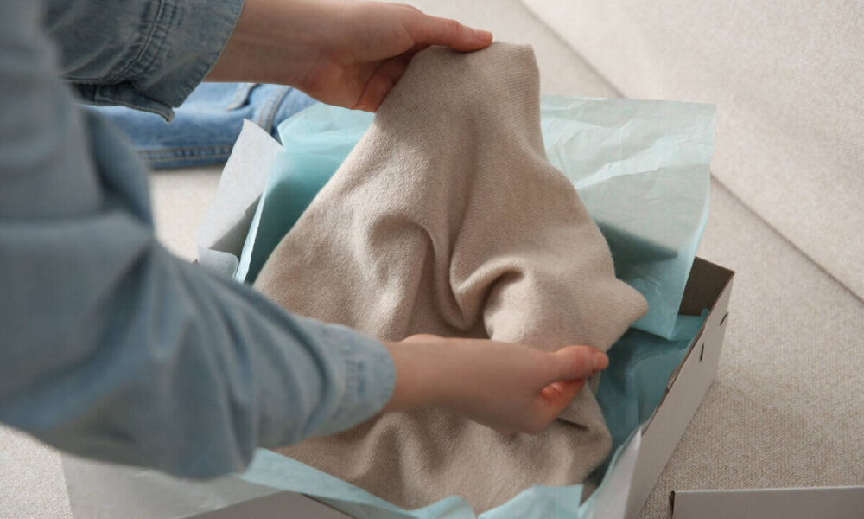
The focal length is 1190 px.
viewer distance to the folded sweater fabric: 98.6 cm.
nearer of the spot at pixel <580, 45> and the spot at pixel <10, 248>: The spot at pixel <10, 248>.
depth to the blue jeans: 143.5 cm.
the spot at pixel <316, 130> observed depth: 119.0 cm.
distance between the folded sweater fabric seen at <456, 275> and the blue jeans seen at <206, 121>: 56.6 cm.
